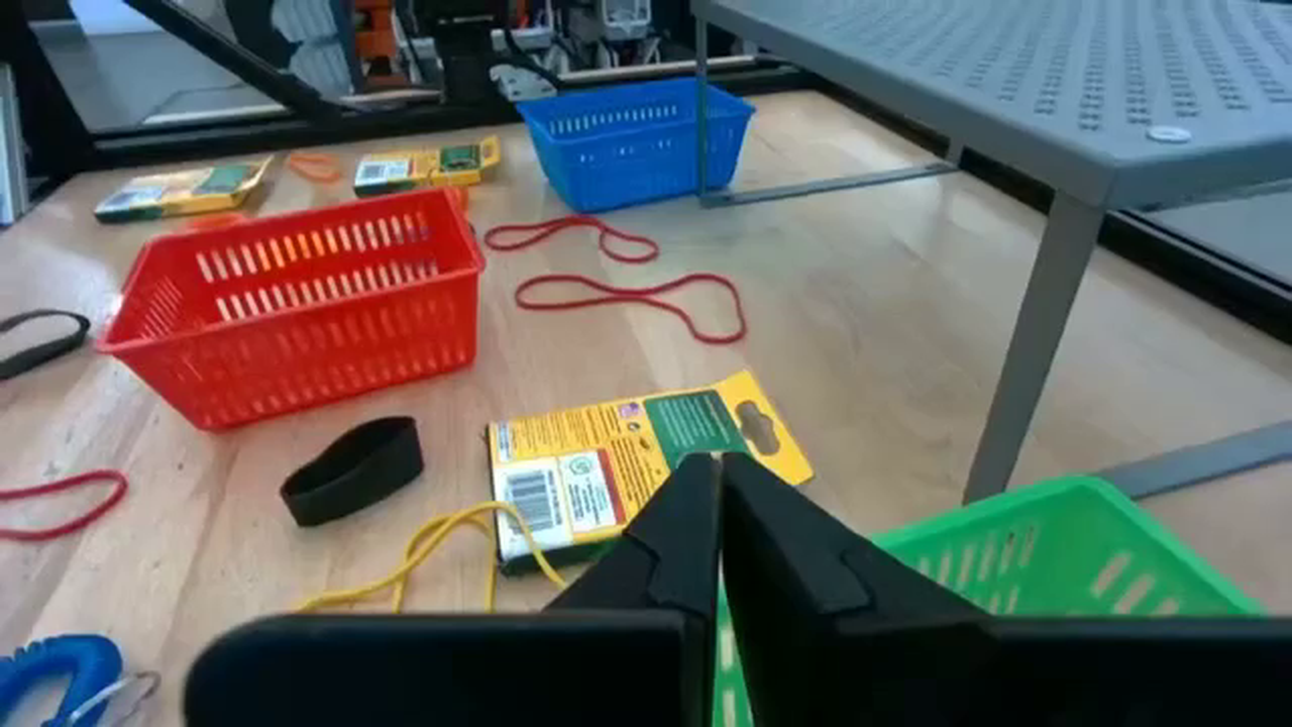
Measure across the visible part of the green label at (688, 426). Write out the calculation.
True size ≈ 3.2 cm
Opposite edges: (657, 434), (730, 417)
Size in the image = √((730 - 657)² + (434 - 417)²) = 75 px
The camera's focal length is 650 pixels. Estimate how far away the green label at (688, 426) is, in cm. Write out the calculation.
Distance = focal length × true size / size in the image = 650 × 3.2 / 75 = 27.7 cm
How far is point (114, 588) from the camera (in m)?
0.226
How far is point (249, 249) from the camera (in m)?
0.349
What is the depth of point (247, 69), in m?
0.576
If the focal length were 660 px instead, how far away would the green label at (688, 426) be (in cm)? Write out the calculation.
Distance = focal length × true size / size in the image = 660 × 3.2 / 75 = 28.2 cm
